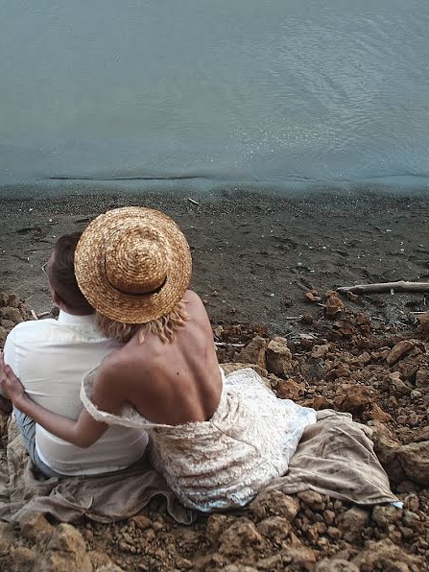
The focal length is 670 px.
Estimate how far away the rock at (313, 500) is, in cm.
256.8
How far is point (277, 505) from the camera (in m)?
2.55
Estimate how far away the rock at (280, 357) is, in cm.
405.9
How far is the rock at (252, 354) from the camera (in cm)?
407.8
